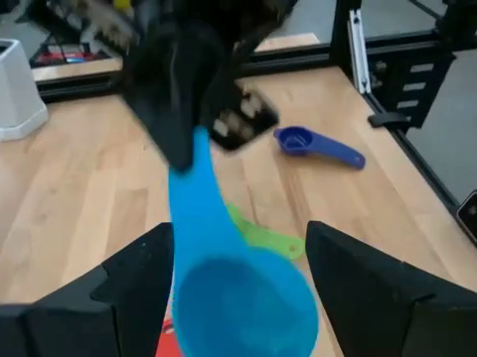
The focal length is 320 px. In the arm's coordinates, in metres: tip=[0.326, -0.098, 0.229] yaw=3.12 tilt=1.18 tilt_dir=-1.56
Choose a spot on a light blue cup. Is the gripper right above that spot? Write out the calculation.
Light blue cup: pixel (238, 297)
Where the gripper would land: (244, 317)
Gap right in the image ≈ -0.002 m
Gap up in the image ≈ 0.008 m
Image right, in the arm's axes = (cos(yaw), sin(yaw)) = (cos(3.12), sin(3.12)) = (-1.000, 0.022)
Image up, in the arm's axes = (-sin(yaw), cos(yaw)) = (-0.022, -1.000)
Move = gap right × image right + gap up × image up = -0.002 × (-1.000, 0.022) + 0.008 × (-0.022, -1.000) = (0.002, -0.008) m
Goal = tip + move = (0.326, -0.098) + (0.002, -0.008) = (0.328, -0.106) m
Distance to move = √(0.002² + (-0.008)²) = 0.008 m
Lined up (within 0.02 m)? 0.008 < 0.02, so yes
